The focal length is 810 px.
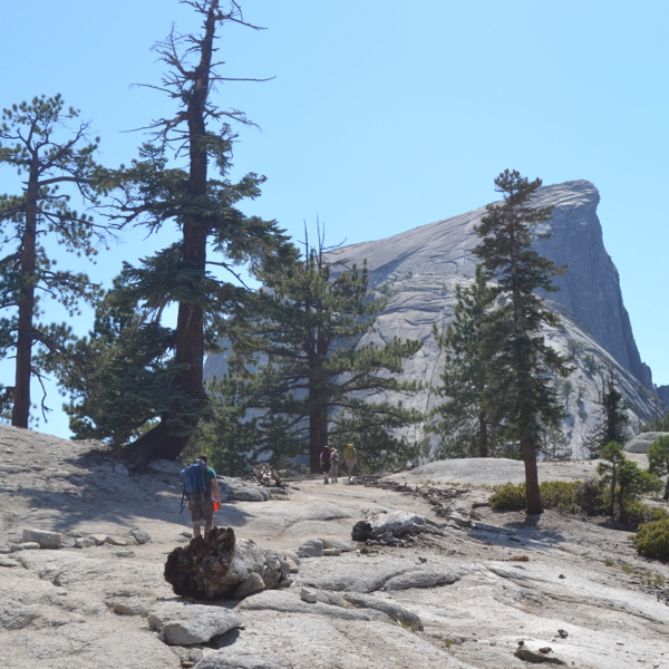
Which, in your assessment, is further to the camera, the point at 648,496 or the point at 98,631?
the point at 648,496

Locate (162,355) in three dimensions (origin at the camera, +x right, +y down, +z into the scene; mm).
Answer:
(-5031, 602, 23531)

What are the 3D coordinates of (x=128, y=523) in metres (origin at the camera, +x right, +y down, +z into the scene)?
(-4.01, 3.69, 15.72)

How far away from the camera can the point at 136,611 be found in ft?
30.6

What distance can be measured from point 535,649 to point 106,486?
11.6 meters

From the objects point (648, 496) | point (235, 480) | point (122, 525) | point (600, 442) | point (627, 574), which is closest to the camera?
point (122, 525)

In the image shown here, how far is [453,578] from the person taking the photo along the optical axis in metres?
13.8

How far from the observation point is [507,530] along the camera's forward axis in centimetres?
2172

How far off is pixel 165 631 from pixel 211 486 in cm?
622

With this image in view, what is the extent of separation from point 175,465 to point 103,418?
244 cm

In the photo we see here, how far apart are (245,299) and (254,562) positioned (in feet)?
44.1

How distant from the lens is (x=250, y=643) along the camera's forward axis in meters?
8.48

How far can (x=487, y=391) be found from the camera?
25.2m

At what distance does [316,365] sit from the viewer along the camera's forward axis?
117ft

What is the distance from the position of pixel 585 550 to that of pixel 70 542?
1332cm

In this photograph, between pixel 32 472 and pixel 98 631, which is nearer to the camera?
pixel 98 631

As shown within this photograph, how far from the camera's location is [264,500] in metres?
20.3

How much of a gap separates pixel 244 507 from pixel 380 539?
13.0 ft

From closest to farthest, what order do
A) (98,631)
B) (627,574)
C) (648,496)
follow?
1. (98,631)
2. (627,574)
3. (648,496)

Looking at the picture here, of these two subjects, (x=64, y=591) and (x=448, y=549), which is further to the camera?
(x=448, y=549)

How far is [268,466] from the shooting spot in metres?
25.7

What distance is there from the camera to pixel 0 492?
15789 mm

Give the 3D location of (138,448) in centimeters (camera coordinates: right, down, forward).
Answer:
(-519, 303, 2136)
